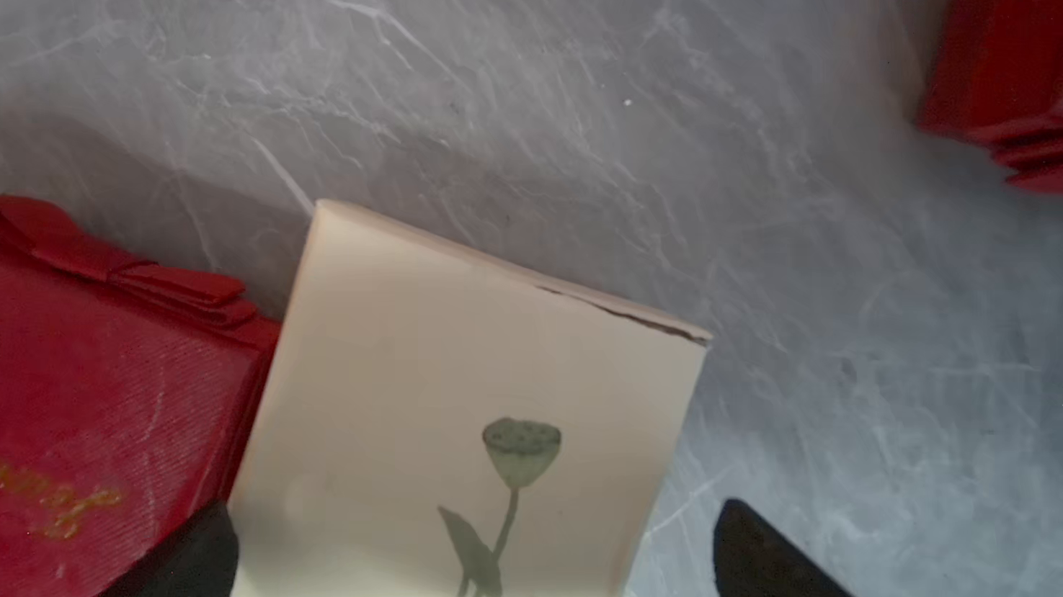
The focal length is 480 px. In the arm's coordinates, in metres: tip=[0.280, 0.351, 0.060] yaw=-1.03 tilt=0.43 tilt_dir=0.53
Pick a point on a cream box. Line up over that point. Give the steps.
Cream box: at (431, 367)
Spot straight below the gripper: (475, 507)
Error right in the picture ≈ -0.010 m
Error up in the picture ≈ 0.028 m
Picture right, in the arm's axes = (cos(yaw), sin(yaw)) = (cos(-1.03), sin(-1.03)) = (0.515, -0.857)
Picture up, in the arm's axes = (-sin(yaw), cos(yaw)) = (0.857, 0.515)
Move = error right * picture right + error up * picture up = -0.010 * (0.515, -0.857) + 0.028 * (0.857, 0.515) = (0.019, 0.023) m
Target = tip + move = (0.280, 0.351) + (0.019, 0.023) = (0.299, 0.374) m
Length of the move = sqrt(0.019^2 + 0.023^2) = 0.030 m
Already lined up (within 0.02 m)? 0.030 >= 0.02, so no
